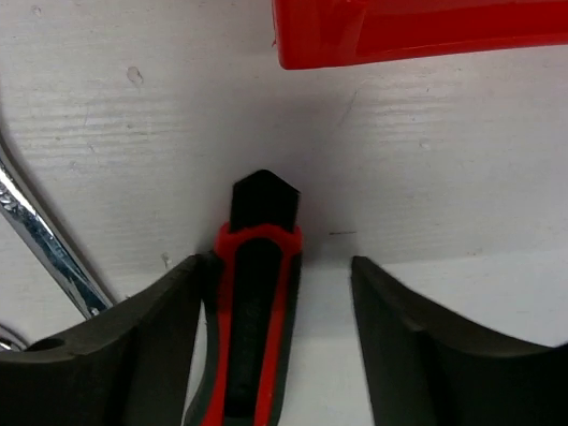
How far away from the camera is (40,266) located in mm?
148

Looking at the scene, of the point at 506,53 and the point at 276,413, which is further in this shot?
the point at 276,413

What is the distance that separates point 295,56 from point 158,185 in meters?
0.069

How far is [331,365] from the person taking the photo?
184 mm

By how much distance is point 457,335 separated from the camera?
7.9 cm

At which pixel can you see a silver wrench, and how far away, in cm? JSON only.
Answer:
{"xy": [8, 201], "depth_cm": 13.3}

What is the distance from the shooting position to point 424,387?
0.250 feet

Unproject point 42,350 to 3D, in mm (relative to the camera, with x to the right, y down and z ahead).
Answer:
(-42, 24, 73)

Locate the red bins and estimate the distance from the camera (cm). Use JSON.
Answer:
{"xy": [448, 1], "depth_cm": 7.5}

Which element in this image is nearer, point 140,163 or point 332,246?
point 140,163

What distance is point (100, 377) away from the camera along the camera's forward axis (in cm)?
6.6

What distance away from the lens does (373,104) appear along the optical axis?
12.3 cm

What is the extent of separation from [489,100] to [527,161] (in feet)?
0.089

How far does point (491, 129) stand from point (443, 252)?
4.8 cm

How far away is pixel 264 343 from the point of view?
154 millimetres

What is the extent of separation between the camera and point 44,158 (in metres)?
0.127

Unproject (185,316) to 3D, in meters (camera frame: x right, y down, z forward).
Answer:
(-0.029, 0.030, 0.122)

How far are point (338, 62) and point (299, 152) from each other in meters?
0.046

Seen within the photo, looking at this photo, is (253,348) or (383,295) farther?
(253,348)
